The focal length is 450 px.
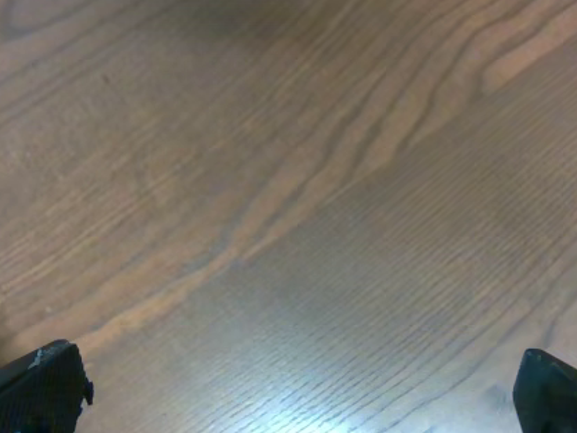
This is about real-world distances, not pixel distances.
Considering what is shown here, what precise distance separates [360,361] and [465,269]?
0.344 feet

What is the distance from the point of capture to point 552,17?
334 millimetres

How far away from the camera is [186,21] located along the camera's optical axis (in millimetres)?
349

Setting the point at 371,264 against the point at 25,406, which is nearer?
the point at 25,406

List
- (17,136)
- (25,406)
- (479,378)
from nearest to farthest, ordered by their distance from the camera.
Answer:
(25,406), (479,378), (17,136)

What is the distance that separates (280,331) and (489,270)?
163mm

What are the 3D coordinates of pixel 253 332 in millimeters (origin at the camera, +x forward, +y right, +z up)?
(340, -26, -88)

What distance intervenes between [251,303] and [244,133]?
13.0cm

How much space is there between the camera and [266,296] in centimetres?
34.0

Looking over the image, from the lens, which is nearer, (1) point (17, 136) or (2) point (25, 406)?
(2) point (25, 406)

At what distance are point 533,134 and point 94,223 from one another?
341mm

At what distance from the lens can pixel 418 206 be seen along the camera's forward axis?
1.102 ft

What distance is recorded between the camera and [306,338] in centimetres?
33.8

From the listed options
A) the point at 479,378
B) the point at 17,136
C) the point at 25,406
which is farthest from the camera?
the point at 17,136

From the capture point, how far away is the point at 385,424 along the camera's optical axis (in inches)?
13.14

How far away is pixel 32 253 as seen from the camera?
35.0 centimetres

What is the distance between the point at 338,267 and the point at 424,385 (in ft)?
0.357

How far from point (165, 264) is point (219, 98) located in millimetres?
134

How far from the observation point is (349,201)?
0.339 m

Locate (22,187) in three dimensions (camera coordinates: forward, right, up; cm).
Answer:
(35.2, -20.8, 2.3)

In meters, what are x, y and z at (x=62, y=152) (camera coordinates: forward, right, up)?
(0.351, -0.176, 0.050)

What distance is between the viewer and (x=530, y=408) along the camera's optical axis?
88mm
